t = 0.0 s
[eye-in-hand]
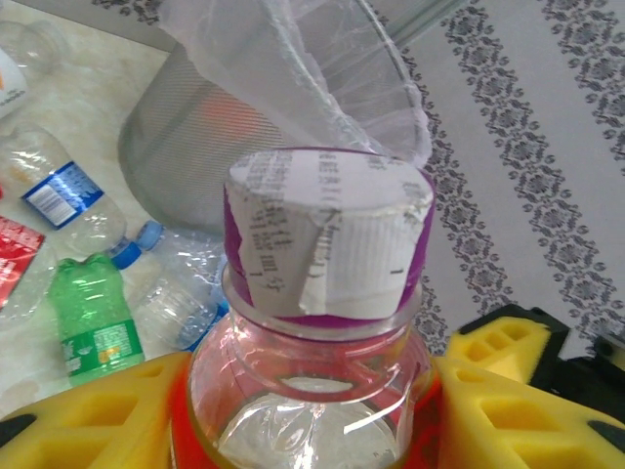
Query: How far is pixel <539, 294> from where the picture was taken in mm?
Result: Approx. 626 millimeters
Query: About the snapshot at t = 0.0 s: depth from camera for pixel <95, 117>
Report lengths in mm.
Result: Approx. 456 millimeters
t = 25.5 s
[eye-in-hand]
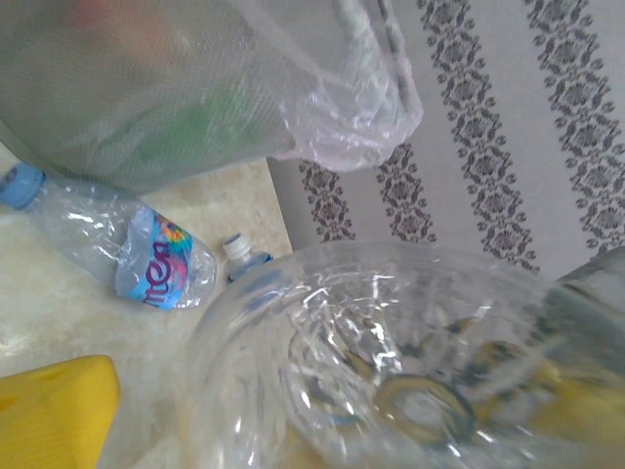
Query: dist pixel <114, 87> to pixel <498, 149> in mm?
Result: Approx. 532 millimeters
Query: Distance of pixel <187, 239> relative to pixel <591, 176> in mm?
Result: Approx. 549 millimeters
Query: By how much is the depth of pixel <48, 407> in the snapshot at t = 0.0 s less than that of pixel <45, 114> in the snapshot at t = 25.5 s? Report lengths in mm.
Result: 206 millimeters
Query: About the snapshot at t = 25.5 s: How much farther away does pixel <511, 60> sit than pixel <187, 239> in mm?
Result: Approx. 174 millimeters
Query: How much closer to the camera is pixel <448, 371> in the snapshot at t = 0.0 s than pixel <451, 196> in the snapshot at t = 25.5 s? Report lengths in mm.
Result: 531 millimeters
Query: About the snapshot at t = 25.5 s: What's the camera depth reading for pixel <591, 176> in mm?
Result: Approx. 535 millimeters
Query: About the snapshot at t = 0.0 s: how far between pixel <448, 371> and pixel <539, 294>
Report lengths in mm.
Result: Approx. 651 millimeters
